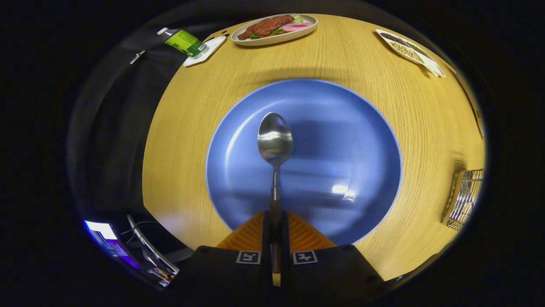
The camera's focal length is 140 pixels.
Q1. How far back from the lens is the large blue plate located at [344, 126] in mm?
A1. 138 mm

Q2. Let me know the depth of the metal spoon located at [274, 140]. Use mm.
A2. 153 mm

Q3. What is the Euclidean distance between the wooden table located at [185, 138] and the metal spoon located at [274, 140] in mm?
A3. 179 mm

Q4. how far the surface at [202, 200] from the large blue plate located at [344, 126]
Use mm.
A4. 227 mm

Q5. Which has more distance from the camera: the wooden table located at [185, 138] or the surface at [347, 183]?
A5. the wooden table located at [185, 138]

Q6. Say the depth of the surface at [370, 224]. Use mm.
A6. 100 mm

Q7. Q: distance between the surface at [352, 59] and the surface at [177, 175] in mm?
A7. 377 mm

